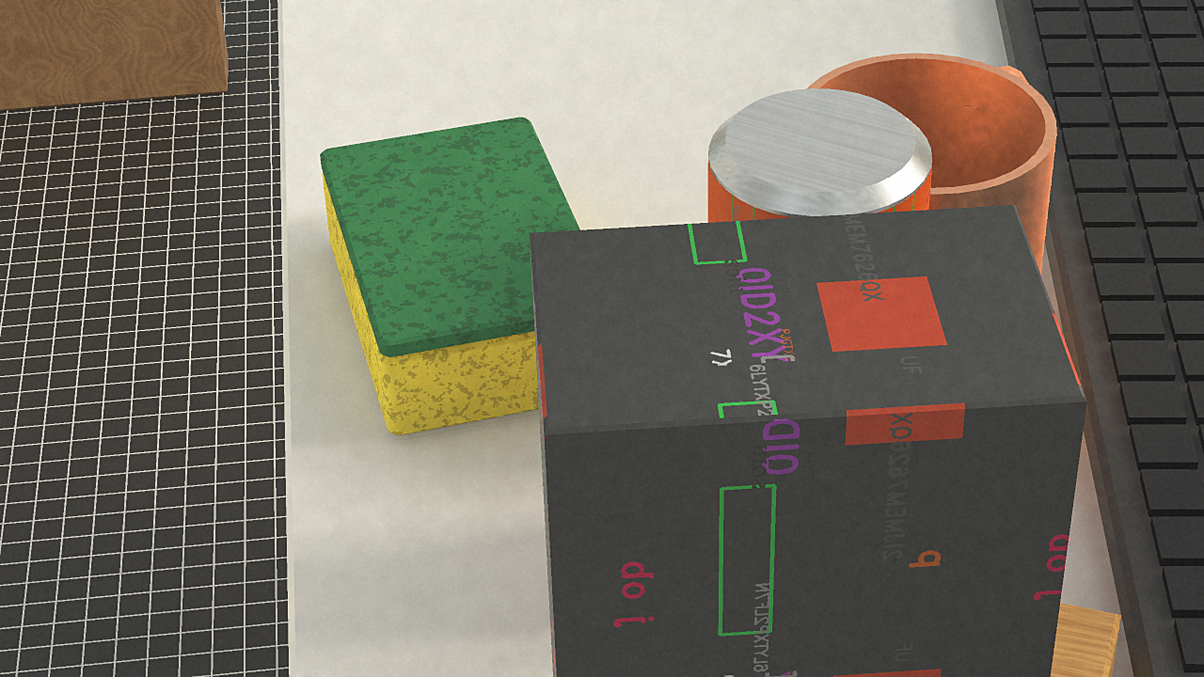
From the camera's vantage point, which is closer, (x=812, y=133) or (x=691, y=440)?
(x=691, y=440)

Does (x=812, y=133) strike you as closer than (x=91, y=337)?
Yes

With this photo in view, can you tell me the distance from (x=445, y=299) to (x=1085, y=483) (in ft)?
0.62

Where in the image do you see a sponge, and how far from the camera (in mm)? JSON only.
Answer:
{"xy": [444, 266], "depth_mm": 683}

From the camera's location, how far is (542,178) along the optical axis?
28.28 inches

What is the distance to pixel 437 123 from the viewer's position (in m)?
0.81

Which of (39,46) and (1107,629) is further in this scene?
(39,46)

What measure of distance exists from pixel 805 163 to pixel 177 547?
3.851 feet

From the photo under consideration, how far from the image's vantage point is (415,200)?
0.71m

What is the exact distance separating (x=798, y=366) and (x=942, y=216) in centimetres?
5.8

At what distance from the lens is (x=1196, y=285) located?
698mm

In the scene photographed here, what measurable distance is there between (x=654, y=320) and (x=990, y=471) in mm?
70

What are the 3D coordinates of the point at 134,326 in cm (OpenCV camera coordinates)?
(-37.1, -0.9, 185.5)

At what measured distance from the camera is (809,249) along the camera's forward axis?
466mm

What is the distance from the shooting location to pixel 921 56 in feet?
2.19

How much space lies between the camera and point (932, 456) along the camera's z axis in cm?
43.3

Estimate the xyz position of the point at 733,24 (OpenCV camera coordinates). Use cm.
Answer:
(4.8, -11.5, 85.9)

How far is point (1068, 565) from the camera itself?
2.062ft
